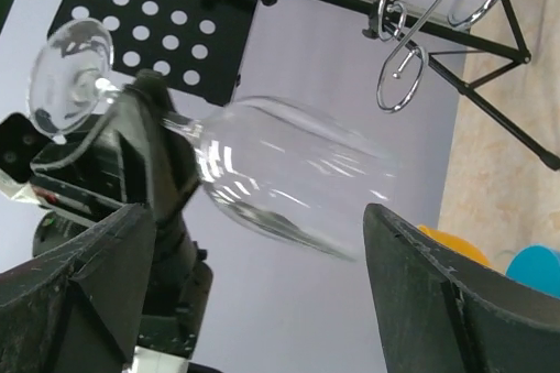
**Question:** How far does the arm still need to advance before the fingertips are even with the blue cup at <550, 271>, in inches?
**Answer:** 3.2 in forward.

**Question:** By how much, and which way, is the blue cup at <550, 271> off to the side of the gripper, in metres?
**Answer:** 0.225 m to the right to line up with the blue cup at <550, 271>.

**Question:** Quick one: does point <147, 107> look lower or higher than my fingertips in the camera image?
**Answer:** In the camera image, point <147, 107> appears higher than the fingertips.

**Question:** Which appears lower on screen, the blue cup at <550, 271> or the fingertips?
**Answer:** In the frame, the blue cup at <550, 271> appears lower than the fingertips.

